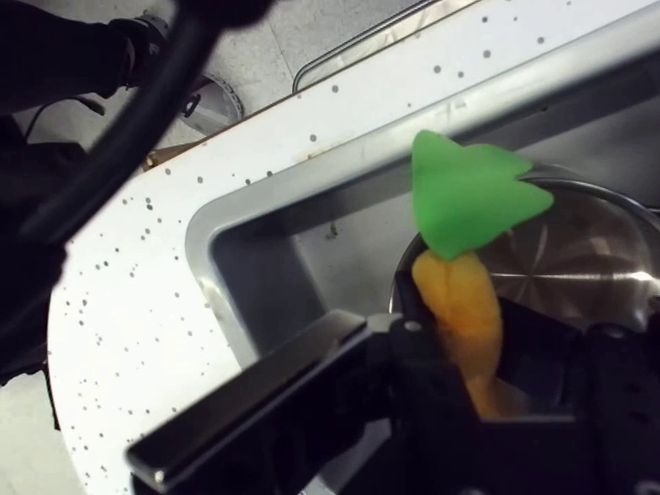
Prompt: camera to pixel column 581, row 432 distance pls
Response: 84 mm

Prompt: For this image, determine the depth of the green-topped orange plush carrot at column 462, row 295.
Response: 131 mm

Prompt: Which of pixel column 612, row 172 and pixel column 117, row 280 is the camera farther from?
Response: pixel column 117, row 280

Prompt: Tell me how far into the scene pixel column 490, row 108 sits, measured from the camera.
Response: 184 mm

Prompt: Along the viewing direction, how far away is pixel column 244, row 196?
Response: 237 mm

